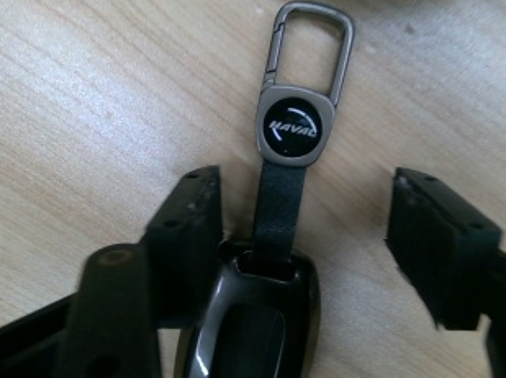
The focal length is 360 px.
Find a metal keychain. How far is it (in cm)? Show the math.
Position in the image: (297, 112)
Edges: (265, 77), (339, 92)
Apparent size = √((339 - 265)² + (92 - 77)²) = 76 px
True size ≈ 2.1 cm
Depth = focal length · true size / apparent size = 360 · 2.1 / 76 = 9.9 cm
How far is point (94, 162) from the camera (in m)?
0.106
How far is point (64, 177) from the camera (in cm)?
10.7
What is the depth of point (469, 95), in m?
0.101
